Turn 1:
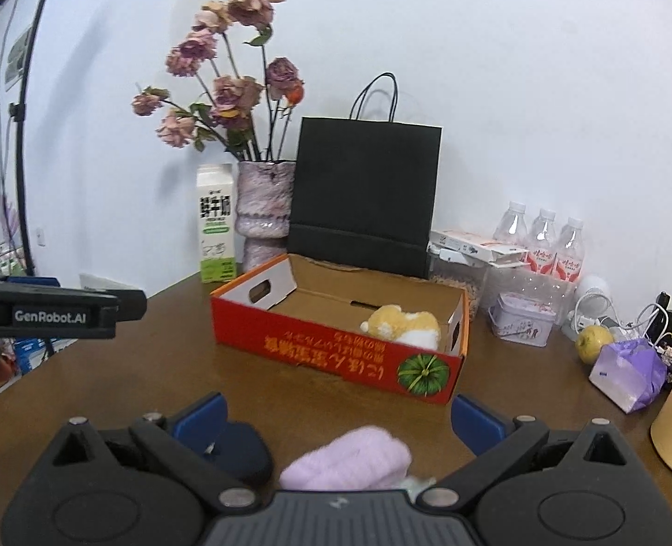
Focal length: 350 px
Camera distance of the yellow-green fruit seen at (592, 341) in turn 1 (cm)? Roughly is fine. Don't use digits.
Forty-four centimetres.

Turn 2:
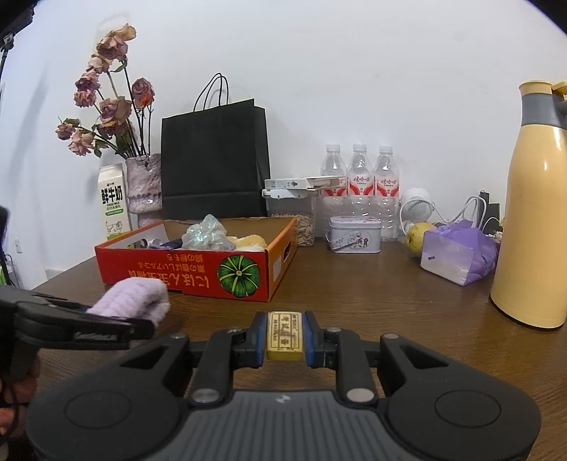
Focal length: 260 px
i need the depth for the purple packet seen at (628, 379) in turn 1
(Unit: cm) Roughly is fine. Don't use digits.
Thirty-four centimetres.

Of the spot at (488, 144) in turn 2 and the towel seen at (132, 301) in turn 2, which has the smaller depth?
The towel seen at (132, 301) in turn 2.

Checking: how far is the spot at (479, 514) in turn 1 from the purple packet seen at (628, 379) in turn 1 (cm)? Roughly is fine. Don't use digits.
Fifty centimetres.

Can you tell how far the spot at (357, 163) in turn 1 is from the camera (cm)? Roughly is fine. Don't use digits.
Fifty-six centimetres.

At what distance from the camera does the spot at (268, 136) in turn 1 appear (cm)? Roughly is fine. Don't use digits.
Sixty-eight centimetres.

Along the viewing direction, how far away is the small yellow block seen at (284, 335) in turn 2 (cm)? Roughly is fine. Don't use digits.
Eleven centimetres.

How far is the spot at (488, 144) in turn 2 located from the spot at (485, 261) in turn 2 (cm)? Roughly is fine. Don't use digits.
Thirty-nine centimetres.

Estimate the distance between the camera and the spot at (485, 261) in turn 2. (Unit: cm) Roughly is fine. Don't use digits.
Thirty-four centimetres.

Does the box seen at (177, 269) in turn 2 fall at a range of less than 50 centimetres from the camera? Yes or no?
Yes.

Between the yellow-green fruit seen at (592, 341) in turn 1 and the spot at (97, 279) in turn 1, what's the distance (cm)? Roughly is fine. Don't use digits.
One hundred forty-two centimetres.

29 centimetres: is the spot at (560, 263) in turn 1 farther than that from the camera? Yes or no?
Yes.

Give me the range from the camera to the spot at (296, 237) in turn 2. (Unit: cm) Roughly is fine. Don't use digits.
Fifty-two centimetres.

